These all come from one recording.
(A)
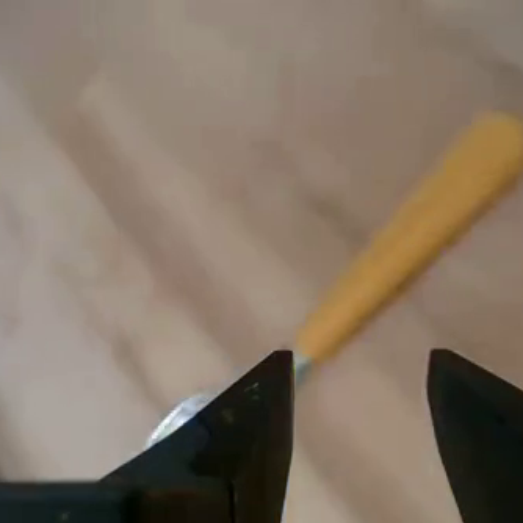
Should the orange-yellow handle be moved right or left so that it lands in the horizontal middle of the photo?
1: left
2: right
1

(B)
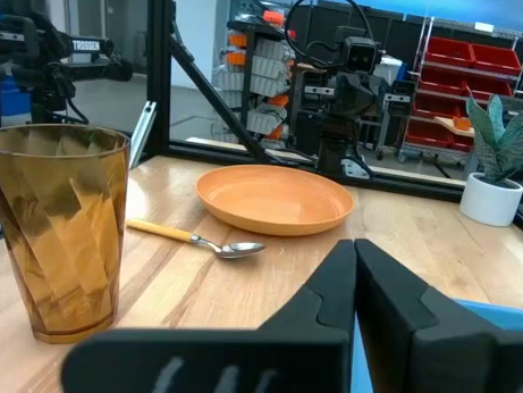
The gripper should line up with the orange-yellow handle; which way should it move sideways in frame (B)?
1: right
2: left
2

